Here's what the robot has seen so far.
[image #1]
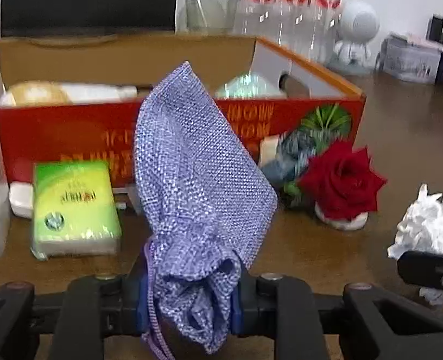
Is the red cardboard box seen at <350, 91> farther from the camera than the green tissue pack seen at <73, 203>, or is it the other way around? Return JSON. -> {"answer": "red cardboard box"}
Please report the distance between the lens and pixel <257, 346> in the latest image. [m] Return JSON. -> {"answer_m": 0.183}
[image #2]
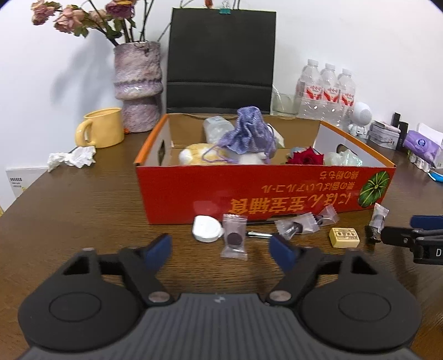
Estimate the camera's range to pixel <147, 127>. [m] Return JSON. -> {"answer_m": 0.500}
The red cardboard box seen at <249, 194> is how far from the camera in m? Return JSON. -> {"answer_m": 0.202}
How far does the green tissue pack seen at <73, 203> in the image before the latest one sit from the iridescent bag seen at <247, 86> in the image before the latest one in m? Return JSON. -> {"answer_m": 0.195}
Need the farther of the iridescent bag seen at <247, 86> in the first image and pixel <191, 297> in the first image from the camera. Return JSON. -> {"answer": "iridescent bag seen at <247, 86> in the first image"}
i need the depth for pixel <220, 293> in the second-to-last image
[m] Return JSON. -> {"answer_m": 0.124}
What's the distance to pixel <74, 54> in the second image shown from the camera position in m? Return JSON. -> {"answer_m": 0.451}
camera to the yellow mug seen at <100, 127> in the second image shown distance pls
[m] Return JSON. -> {"answer_m": 0.384}
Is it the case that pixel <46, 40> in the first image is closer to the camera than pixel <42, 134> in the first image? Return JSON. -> {"answer": false}
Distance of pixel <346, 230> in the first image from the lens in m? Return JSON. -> {"answer_m": 0.275}
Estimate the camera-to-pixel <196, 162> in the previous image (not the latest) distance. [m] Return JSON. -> {"answer_m": 0.188}
